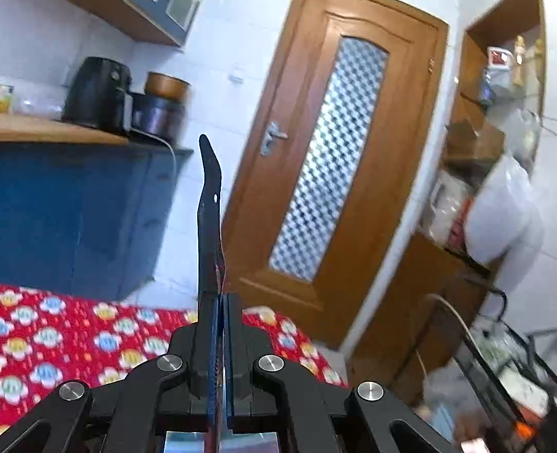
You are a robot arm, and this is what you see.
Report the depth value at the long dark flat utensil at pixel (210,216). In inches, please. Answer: I'd estimate 4.9 inches.
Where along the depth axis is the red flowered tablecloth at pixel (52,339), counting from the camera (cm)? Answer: Close to 32.2 centimetres.
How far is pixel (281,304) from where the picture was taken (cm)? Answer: That's 168.3 centimetres.
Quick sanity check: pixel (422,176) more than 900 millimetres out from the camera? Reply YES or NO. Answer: YES
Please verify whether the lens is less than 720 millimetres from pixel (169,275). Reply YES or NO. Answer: NO
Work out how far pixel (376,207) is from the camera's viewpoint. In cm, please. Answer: Close to 155.5 centimetres.
